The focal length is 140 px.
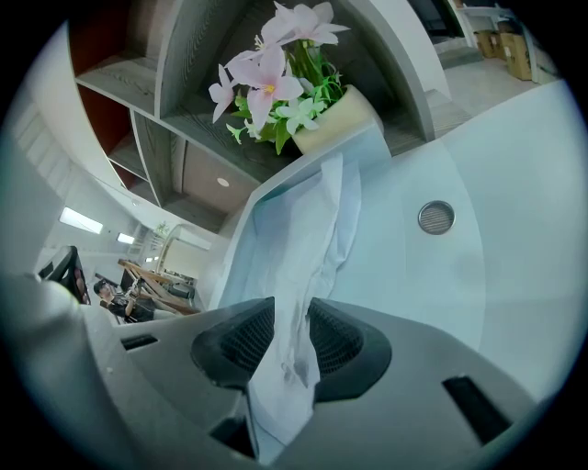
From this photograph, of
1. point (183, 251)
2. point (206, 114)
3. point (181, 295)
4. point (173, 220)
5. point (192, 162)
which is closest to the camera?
point (206, 114)

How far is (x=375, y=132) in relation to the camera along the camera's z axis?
0.11m

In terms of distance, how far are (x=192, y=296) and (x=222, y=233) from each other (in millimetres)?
3486

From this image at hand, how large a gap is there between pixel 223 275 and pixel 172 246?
123.2 cm

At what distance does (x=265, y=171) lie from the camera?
24.8cm

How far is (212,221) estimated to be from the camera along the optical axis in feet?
2.33

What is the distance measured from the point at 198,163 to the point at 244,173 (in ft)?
1.09

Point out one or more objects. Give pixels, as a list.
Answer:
- round metal fitting (435, 218)
- flower pot (277, 78)

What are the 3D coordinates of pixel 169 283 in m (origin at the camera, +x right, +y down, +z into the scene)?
(-3.208, 1.318, 2.716)

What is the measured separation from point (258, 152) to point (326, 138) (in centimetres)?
15.0

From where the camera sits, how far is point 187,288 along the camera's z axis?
2.94 meters

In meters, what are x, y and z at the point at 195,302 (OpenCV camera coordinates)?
(-2.324, 1.652, 2.625)

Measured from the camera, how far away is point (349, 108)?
0.369 ft

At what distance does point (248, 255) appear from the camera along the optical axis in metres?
0.22

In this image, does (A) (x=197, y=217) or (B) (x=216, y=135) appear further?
(A) (x=197, y=217)

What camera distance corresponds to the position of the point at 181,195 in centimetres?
60.5

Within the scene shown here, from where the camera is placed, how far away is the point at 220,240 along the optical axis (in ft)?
1.99

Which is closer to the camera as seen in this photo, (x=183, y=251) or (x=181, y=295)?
(x=183, y=251)
